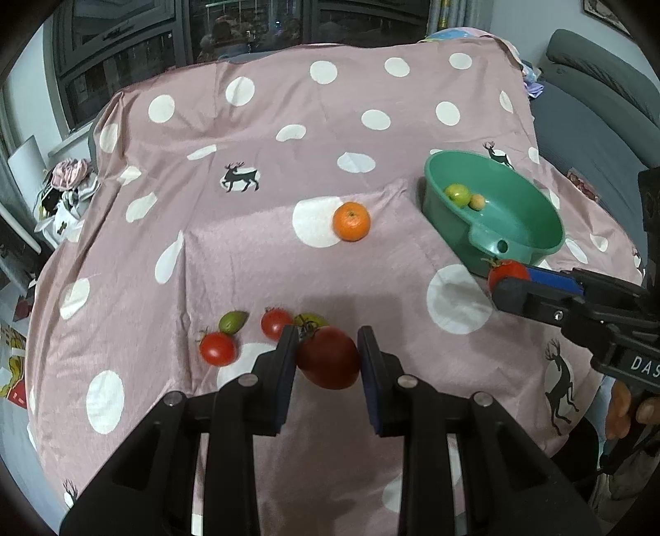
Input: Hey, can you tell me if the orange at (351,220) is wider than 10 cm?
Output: no
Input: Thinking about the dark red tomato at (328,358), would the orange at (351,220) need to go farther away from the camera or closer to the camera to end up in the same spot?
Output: closer
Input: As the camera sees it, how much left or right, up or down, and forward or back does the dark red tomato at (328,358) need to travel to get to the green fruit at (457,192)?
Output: 18.3 cm right, 14.8 cm up, 21.9 cm forward
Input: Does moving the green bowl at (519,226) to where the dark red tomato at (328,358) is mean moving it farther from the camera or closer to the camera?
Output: closer
